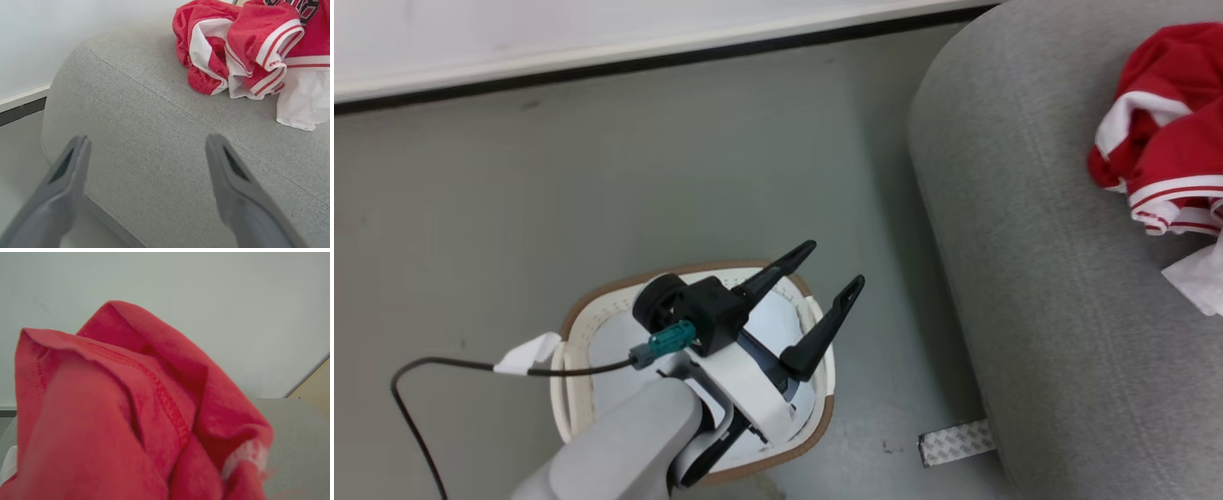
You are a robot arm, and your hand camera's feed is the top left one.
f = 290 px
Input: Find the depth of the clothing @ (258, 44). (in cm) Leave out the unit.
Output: 31
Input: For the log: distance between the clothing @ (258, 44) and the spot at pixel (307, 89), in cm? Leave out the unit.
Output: 10
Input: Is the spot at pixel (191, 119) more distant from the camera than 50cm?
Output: No
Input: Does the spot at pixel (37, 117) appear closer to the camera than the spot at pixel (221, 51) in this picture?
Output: No
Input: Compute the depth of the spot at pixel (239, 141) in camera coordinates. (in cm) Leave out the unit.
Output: 36
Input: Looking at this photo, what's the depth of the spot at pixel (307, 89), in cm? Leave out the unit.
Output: 36
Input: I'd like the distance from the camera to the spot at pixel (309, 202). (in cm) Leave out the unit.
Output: 33
